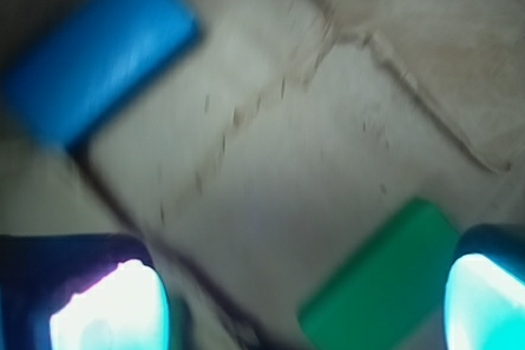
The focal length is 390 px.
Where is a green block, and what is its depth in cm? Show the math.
Pixel: (381, 302)
Edges: (352, 254), (421, 324)
Size in the image = √((421 - 352)² + (324 - 254)²) = 98 px
Actual size ≈ 3.4 cm
Distance from the camera = focal length × actual size / size in the image = 390 × 3.4 / 98 = 13.5 cm
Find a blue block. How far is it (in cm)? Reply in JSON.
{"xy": [102, 53], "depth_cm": 12.8}
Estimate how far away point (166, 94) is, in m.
0.144
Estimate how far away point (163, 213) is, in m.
0.140
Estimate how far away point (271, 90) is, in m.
0.146
